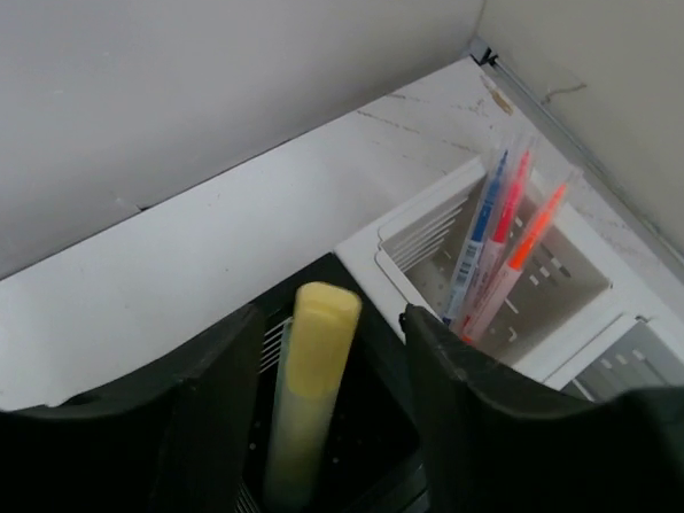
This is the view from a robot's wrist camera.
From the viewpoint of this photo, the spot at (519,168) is 20.5 cm away.
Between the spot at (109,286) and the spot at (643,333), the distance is 32.3 cm.
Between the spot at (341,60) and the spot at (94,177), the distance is 22.2 cm.
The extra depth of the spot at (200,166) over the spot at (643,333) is 20.2 cm.
